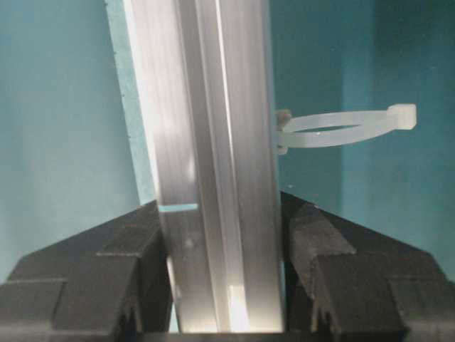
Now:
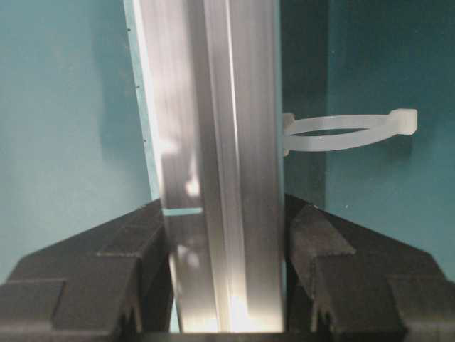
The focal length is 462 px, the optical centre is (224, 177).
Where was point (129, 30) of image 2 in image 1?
[115, 53]
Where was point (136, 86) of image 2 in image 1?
[122, 94]
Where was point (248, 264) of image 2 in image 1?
moved
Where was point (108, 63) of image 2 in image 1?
[100, 78]
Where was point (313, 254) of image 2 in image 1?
on the gripper
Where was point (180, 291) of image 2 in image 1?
moved
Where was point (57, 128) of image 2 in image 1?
[62, 127]
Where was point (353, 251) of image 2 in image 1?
on the gripper
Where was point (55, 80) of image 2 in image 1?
[60, 91]
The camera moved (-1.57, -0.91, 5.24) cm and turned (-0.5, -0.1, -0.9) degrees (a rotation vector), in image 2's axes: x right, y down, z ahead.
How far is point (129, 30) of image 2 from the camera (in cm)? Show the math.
In image 1: (115, 53)
Lens distortion: small
With the camera's turn undone = (115, 53) rotated by (0.5, 0.1, 0.9) degrees = (118, 47)
Parallax in y = 47 - 30 = 17 px
Pixels from centre = 47 - 177 = -130 px
Depth = (focal length * move down - pixels from centre * move ahead) / parallax = (462 * (-0.91) - (-130) * 5.24) / 17 = (-420.42 - (-681.2)) / 17 = 260.78 / 17 = 15.3 cm
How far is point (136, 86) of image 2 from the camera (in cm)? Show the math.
In image 1: (122, 94)
Lens distortion: small
With the camera's turn undone = (122, 94) rotated by (0.5, 0.1, 0.9) degrees = (124, 88)
Parallax in x = 124 - 136 = -12 px
Pixels from centre = 124 - 224 = -100 px
Depth = (focal length * move right - pixels from centre * move ahead) / parallax = (462 * (-1.57) - (-100) * 5.24) / (-12) = (-725.34 - (-524)) / (-12) = -201.34 / (-12) = 16.8 cm
